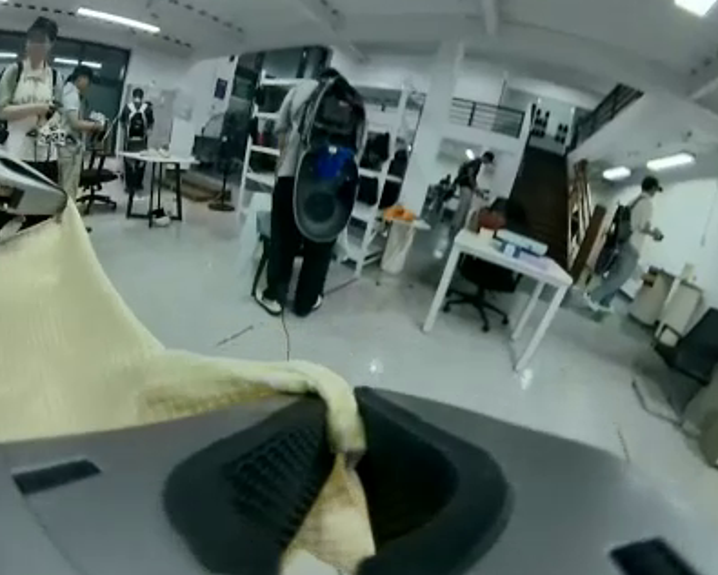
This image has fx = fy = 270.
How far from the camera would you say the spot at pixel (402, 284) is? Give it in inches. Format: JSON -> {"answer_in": 110.7}
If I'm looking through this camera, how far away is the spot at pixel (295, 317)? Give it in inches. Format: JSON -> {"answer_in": 72.7}
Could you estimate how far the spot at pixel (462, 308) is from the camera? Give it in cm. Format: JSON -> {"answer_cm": 262.7}
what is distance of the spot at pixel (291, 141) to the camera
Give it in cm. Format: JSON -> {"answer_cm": 132.1}
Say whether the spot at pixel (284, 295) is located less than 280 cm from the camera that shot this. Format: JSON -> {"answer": true}
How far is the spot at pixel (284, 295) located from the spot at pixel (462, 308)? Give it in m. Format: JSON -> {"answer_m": 1.740}
